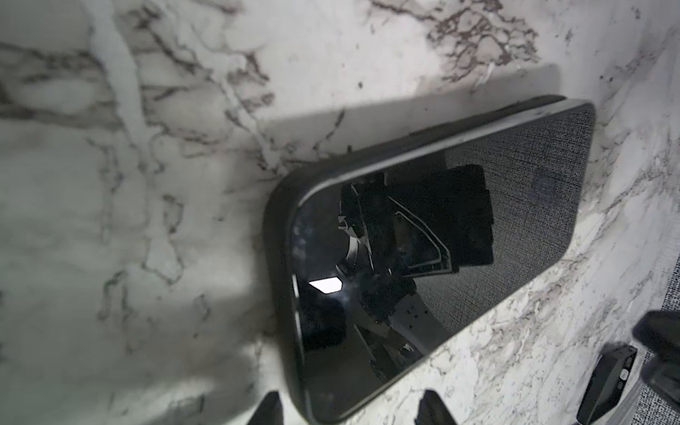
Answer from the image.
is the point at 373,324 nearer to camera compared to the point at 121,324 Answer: Nope.
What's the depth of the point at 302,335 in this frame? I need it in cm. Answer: Roughly 8.9 centimeters.
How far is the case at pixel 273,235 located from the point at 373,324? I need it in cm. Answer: Roughly 4.0 centimeters.
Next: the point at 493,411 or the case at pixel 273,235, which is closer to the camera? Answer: The case at pixel 273,235.
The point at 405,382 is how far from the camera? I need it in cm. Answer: Roughly 14.6 centimeters.
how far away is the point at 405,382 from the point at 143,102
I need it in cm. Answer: Roughly 13.1 centimeters.
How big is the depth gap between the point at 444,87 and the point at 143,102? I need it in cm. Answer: Roughly 4.9 centimeters.
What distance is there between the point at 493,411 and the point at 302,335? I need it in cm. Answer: Roughly 18.1 centimeters.
